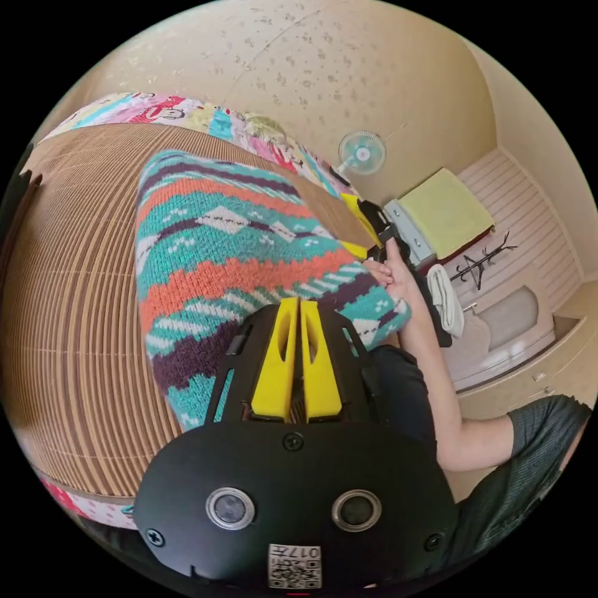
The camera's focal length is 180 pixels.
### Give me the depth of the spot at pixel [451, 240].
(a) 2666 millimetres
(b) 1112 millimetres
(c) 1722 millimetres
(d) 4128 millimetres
c

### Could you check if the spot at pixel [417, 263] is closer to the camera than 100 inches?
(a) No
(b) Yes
b

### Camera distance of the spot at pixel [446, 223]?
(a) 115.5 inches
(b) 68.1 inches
b

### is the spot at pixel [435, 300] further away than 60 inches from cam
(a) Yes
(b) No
b

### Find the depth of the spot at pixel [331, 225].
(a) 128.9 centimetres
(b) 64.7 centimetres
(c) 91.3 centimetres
b

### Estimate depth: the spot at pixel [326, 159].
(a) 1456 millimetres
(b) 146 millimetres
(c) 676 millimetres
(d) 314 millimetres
a

